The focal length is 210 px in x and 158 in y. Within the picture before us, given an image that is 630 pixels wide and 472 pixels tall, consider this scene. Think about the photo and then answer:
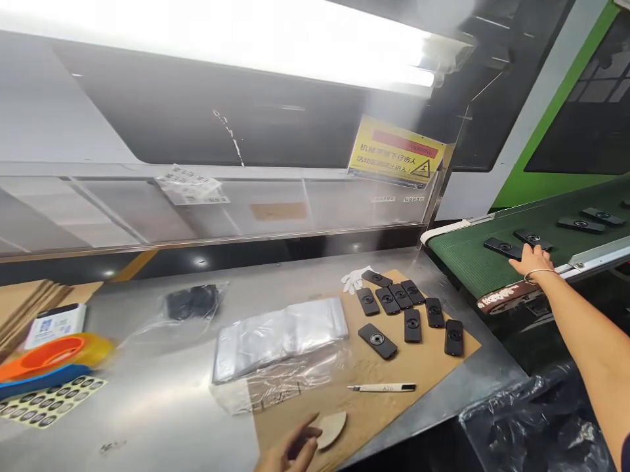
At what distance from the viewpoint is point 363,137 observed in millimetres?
563

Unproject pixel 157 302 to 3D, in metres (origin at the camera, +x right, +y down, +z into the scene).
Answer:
(-0.430, 0.268, 0.875)

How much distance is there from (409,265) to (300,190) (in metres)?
0.554

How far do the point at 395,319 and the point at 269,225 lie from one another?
23.19 inches

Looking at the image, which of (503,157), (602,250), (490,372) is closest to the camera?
(602,250)

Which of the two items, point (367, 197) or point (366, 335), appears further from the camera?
point (367, 197)

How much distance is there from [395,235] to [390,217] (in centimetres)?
75.7

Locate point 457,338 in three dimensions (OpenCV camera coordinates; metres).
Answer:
(0.389, 0.400, 0.502)

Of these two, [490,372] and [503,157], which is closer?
[490,372]

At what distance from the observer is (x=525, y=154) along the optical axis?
57.5 cm

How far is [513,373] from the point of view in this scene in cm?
40.5

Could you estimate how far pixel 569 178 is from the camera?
1.851ft

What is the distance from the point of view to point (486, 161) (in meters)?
0.608

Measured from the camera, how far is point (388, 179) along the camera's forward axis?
25.48 inches

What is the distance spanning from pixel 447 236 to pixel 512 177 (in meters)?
0.505

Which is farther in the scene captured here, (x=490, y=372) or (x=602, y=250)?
(x=490, y=372)

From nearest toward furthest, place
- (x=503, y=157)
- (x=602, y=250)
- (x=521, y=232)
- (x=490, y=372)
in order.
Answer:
(x=602, y=250) → (x=490, y=372) → (x=521, y=232) → (x=503, y=157)

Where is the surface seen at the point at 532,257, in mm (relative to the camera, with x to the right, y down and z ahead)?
(457, 66, 319)

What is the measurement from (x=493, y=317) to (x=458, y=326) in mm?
390

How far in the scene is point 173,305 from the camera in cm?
86.5

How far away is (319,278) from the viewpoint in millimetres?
841

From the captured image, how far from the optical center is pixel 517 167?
2.007ft

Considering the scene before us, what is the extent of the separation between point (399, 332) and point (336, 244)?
1027mm
